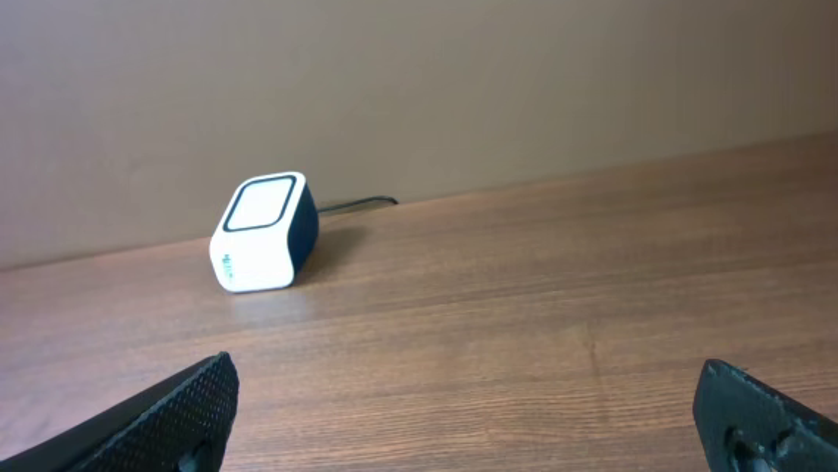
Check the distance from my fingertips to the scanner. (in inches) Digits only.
17.6
